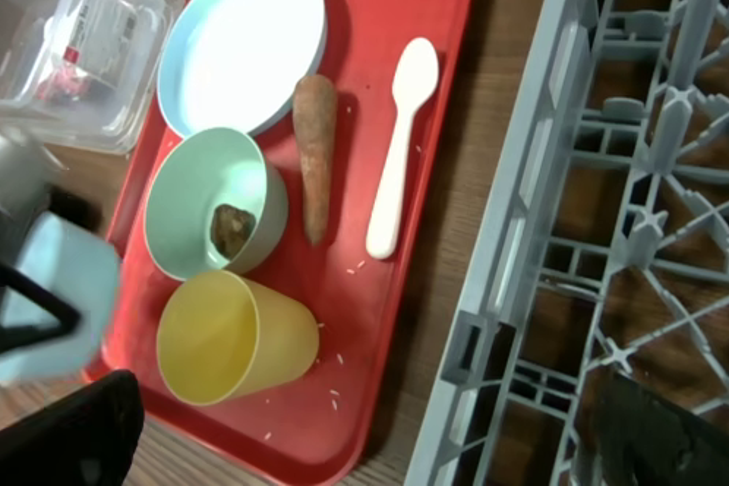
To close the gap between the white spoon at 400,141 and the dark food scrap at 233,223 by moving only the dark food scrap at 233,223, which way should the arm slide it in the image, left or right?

Right

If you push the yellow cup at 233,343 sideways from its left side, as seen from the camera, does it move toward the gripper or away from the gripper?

Toward the gripper

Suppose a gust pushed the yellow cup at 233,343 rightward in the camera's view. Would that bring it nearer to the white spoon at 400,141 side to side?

Yes

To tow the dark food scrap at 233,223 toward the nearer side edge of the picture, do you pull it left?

Yes

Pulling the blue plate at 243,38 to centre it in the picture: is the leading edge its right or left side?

Right

